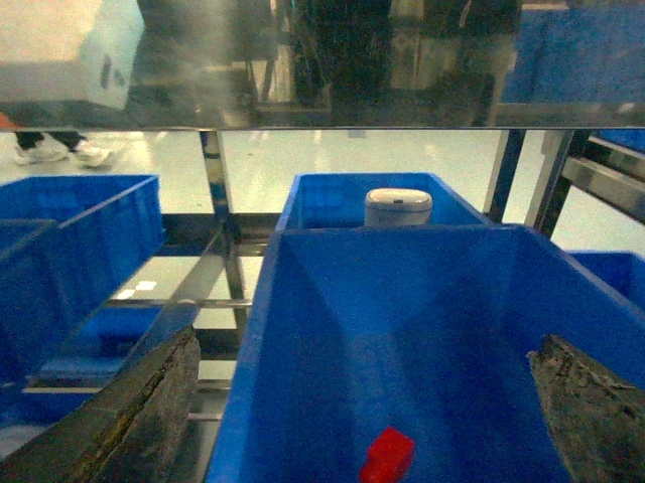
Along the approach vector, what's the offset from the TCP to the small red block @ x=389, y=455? Approx. 15.6 centimeters.
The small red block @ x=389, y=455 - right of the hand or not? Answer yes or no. Yes.
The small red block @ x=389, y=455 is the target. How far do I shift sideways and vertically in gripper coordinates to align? 4.2 centimeters right and 28.9 centimeters down.
